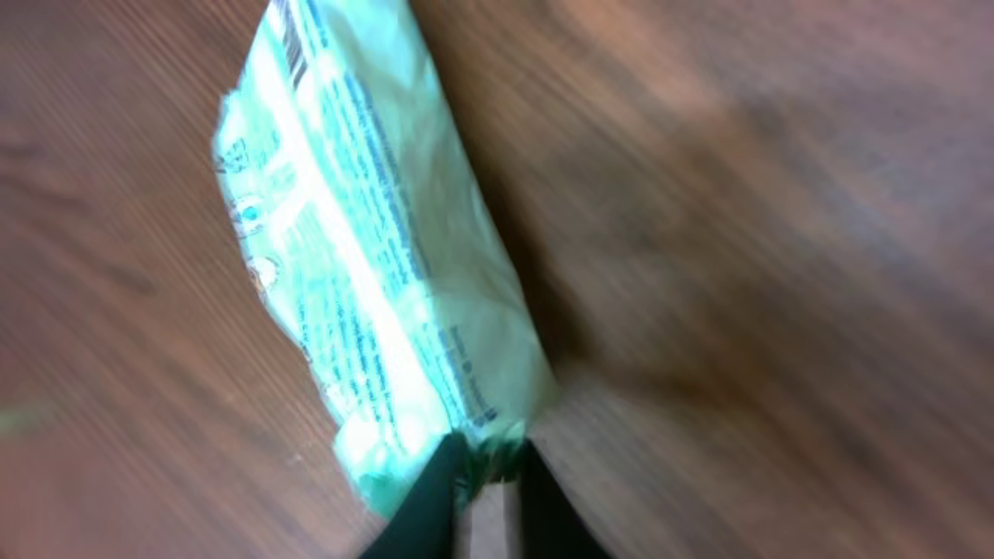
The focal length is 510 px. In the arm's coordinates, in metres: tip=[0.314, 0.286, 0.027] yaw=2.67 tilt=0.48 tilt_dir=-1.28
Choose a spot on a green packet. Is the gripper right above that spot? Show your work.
Green packet: at (378, 263)
Going straight down, the gripper lands at: (491, 462)
Offset right in the image ≈ -0.017 m
Offset up in the image ≈ 0.038 m
Image right, in the arm's axes = (cos(yaw), sin(yaw)) = (cos(2.67), sin(2.67)) = (-0.891, 0.454)
Image up, in the arm's axes = (-sin(yaw), cos(yaw)) = (-0.454, -0.891)
Move = offset right × image right + offset up × image up = -0.017 × (-0.891, 0.454) + 0.038 × (-0.454, -0.891) = (-0.002, -0.042) m
Target = tip + move = (0.314, 0.286) + (-0.002, -0.042) = (0.312, 0.244) m
Length of the move = √((-0.002)² + (-0.042)²) = 0.042 m
Lined up (within 0.02 m)? 0.042 ≥ 0.02, so no
